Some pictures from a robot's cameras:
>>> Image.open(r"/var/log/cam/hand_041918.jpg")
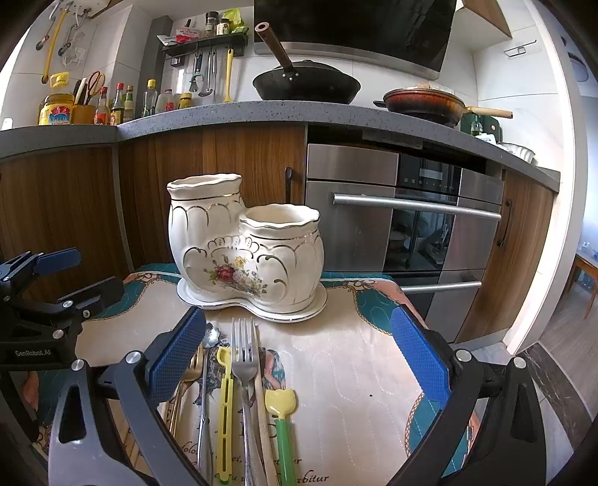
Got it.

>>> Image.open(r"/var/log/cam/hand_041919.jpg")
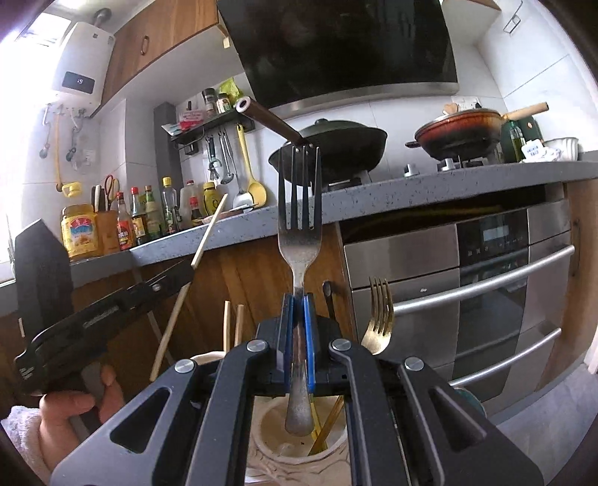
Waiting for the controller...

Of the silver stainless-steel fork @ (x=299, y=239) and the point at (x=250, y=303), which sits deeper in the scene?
point at (x=250, y=303)
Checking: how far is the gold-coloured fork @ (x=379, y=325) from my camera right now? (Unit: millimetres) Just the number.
145
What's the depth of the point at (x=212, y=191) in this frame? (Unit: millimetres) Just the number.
934
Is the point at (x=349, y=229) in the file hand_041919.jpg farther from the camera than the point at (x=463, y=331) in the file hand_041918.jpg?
No
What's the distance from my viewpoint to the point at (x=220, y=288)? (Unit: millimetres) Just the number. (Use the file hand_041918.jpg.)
238
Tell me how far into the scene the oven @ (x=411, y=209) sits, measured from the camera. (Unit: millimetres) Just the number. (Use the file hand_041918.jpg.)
440
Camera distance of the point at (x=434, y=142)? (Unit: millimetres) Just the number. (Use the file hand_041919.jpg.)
533
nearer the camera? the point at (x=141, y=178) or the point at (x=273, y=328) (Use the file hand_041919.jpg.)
point at (x=273, y=328)
